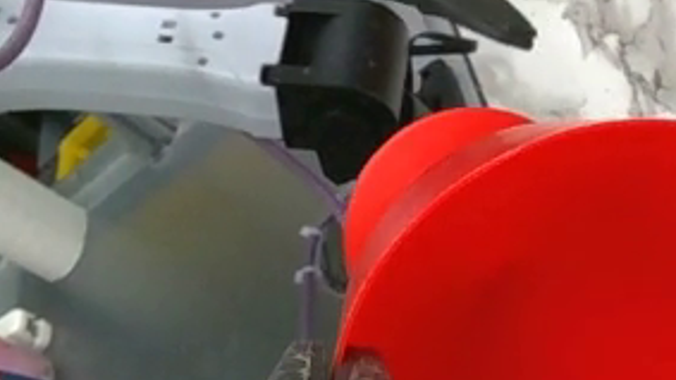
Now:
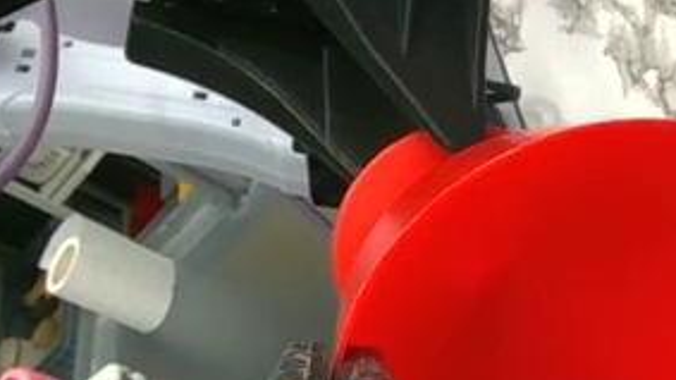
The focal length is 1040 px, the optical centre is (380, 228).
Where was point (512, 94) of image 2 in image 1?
[462, 47]
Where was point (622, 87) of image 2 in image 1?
[581, 49]
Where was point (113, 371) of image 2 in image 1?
[18, 317]
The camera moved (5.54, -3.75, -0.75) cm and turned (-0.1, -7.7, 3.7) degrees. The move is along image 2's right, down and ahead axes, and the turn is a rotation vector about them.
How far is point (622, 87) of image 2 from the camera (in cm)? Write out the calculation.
Match in image 1: (581, 49)
Lens distortion: small
With the camera's turn undone = (581, 49) rotated by (0.1, 7.7, -3.7) degrees = (718, 23)
Shift in x = 718 − 622 = 96 px
Pixels from centre = 718 − 380 = 338 px
Depth = (focal length × move right − pixels from centre × move ahead) / shift = (1040 × 5.54 − 338 × (-0.75)) / 96 = (5761.6 − (-253.5)) / 96 = 6015.1 / 96 = 62.7 cm
